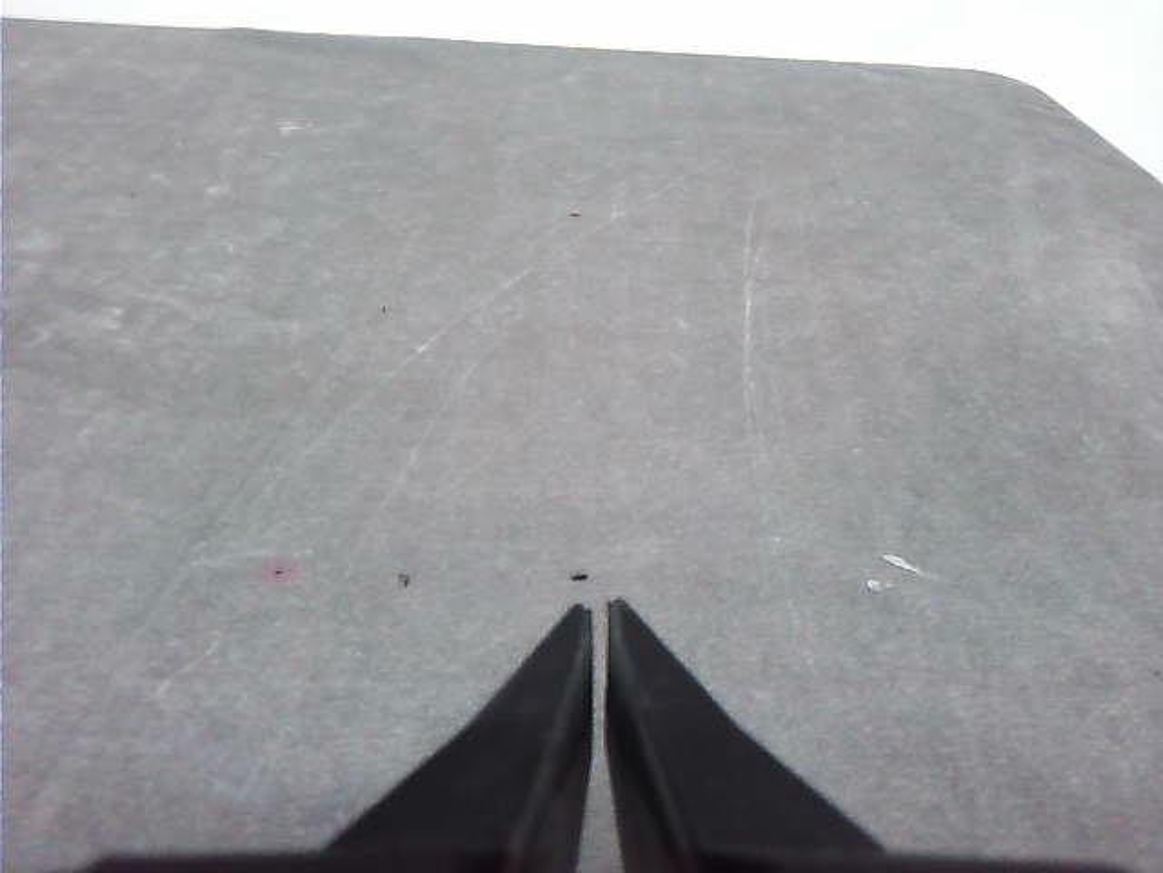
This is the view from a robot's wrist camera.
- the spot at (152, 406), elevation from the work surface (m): 0.00
